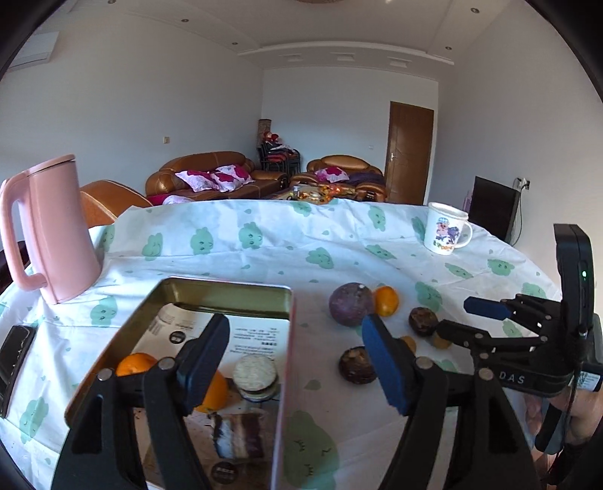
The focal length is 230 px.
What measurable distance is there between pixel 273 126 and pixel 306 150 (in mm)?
902

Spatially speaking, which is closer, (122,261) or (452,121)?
(122,261)

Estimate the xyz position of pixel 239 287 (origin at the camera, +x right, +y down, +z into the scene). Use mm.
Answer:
(-57, 30, 231)

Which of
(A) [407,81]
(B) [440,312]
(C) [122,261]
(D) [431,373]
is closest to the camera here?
(D) [431,373]

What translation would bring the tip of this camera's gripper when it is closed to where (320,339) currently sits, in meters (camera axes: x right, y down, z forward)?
(0.026, 0.049, 0.097)

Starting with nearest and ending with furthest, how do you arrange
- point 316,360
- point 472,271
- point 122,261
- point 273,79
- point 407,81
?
point 316,360 → point 122,261 → point 472,271 → point 407,81 → point 273,79

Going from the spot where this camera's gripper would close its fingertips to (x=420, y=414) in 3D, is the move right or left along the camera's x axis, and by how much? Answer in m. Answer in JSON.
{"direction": "right", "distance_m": 0.038}

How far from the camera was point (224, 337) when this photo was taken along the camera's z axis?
0.106 m

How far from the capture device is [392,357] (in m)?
0.080

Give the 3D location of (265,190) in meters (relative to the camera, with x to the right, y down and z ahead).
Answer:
(-0.401, -0.918, 3.050)

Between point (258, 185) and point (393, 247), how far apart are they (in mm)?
2817

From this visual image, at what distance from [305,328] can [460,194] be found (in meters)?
3.397

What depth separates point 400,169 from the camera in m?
3.825

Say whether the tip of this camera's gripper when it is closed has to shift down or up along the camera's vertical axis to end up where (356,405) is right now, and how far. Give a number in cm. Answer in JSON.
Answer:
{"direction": "down", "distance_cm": 8.6}

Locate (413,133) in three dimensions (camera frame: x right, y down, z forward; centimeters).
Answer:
(223.6, -234.0, 345.8)

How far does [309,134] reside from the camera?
4064 millimetres

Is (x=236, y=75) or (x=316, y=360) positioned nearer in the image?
(x=316, y=360)

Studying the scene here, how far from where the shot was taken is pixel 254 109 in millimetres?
3865

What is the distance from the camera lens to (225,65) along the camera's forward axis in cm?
269.4

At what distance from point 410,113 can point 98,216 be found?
4.735m

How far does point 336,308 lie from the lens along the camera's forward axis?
0.233 metres

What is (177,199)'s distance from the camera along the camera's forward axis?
1.314m

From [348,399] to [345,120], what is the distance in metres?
4.596

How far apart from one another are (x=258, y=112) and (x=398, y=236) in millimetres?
4719

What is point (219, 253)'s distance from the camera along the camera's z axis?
1.266 feet

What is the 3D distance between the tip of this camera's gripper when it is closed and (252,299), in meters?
0.119

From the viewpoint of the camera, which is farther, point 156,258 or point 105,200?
point 105,200
